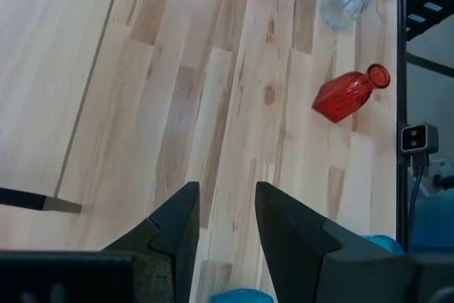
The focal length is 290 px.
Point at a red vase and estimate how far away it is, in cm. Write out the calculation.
Pixel: (344, 92)
Endpoints: (318, 110), (386, 69)
Apparent size = sqrt((386 - 318)^2 + (110 - 69)^2) = 79 px
Actual size ≈ 11.5 cm
Depth = focal length * actual size / apparent size = 290 * 11.5 / 79 = 42.2 cm
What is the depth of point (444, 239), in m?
1.01
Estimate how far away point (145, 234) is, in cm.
6.6
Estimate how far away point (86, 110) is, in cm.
39.8
